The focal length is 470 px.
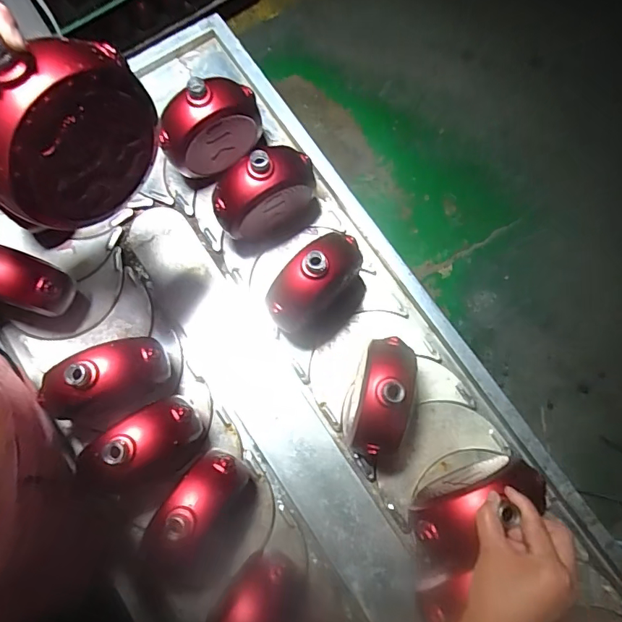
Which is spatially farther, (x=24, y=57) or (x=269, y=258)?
(x=269, y=258)

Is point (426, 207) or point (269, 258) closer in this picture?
point (269, 258)

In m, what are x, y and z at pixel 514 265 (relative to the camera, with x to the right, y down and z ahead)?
(0.592, -0.131, 1.354)

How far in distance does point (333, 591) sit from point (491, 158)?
4.238 ft

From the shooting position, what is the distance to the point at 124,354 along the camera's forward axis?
1.732 feet

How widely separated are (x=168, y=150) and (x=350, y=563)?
0.569 metres

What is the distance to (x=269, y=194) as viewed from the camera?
0.549 m

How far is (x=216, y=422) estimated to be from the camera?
618mm

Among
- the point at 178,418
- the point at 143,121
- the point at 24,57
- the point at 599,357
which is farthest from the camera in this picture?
the point at 599,357

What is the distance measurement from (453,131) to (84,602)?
1418 millimetres

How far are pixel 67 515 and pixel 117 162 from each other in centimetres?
45.4

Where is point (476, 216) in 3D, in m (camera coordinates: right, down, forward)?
(0.506, -0.289, 1.427)

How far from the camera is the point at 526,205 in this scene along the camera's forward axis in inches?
54.99

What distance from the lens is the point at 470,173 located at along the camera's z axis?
4.711 ft

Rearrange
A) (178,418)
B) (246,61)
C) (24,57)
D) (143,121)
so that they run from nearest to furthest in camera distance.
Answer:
1. (24,57)
2. (143,121)
3. (178,418)
4. (246,61)

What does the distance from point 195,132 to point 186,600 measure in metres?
0.571

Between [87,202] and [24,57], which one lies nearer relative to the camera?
[24,57]

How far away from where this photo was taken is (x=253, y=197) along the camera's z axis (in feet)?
1.841

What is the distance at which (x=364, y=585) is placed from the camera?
0.572 meters

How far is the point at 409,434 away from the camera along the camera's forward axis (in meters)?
0.627

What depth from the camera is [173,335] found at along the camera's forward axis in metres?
0.642

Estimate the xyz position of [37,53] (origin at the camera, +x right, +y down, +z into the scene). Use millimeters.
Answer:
(-176, -166, 301)

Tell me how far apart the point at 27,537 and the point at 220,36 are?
2.436 ft
